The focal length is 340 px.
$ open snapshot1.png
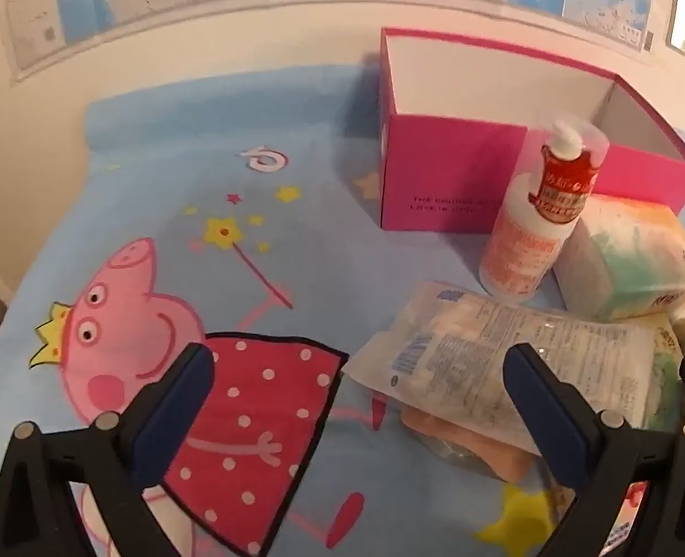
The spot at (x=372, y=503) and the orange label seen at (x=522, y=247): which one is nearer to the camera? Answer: The spot at (x=372, y=503).
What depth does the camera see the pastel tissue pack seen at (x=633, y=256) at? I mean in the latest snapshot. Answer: 14.1 centimetres.
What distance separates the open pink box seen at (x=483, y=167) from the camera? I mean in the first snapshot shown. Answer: 17.7 centimetres.
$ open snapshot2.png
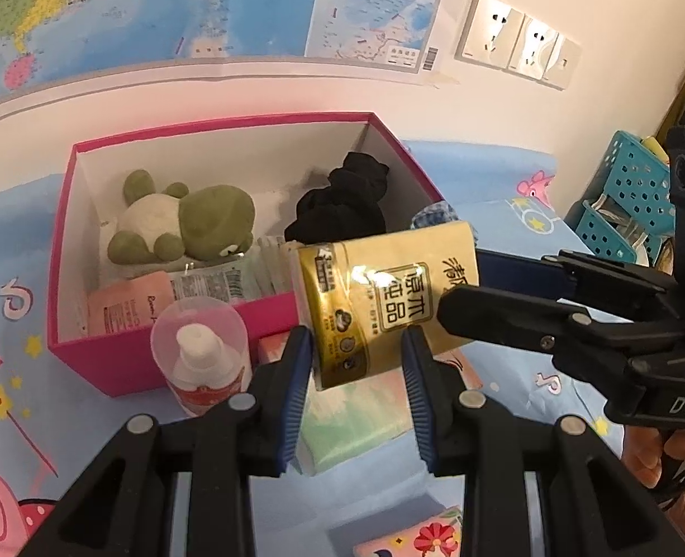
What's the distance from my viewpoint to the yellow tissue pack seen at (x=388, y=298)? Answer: 12.1 centimetres.
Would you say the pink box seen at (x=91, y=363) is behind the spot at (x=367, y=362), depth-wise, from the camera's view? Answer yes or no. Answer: Yes.
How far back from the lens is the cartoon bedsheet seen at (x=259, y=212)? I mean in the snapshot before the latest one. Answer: 25.1 centimetres.
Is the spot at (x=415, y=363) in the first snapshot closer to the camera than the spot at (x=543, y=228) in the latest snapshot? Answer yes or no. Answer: Yes.
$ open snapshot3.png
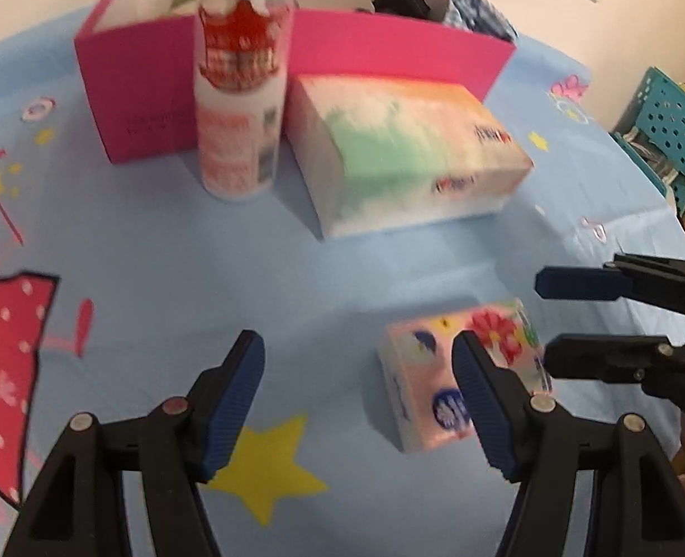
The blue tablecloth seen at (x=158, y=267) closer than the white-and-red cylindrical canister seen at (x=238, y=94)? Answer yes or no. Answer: No.
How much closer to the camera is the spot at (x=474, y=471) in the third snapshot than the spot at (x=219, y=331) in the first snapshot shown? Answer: 5.3 centimetres.
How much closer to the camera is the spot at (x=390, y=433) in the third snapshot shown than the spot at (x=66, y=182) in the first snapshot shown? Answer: 31.1 centimetres.
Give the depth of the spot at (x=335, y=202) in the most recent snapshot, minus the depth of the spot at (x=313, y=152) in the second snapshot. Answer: -16.9 centimetres.
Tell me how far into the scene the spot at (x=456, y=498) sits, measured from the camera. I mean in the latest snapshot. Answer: 12.5 centimetres.
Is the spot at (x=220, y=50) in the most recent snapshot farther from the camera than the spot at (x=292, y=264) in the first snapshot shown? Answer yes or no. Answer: No.
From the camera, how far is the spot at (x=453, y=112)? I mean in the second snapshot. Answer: 38.6 centimetres.
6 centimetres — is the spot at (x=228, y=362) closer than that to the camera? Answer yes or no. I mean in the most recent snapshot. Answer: No.
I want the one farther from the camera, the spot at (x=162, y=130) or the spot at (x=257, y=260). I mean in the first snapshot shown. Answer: The spot at (x=162, y=130).
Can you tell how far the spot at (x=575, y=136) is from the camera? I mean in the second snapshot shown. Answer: 52.0 centimetres.
